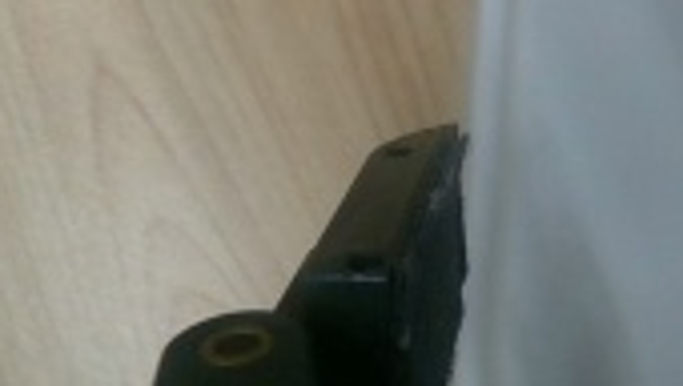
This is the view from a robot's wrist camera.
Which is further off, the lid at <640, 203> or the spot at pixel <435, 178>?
the lid at <640, 203>

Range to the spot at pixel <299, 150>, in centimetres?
approximately 18.2 centimetres

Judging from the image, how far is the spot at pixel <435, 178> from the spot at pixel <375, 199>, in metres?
approximately 0.007 metres

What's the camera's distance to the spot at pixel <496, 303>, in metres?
approximately 0.155 metres

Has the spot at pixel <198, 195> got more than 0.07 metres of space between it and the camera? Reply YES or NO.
YES

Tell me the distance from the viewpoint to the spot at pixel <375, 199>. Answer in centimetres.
approximately 9.0 centimetres

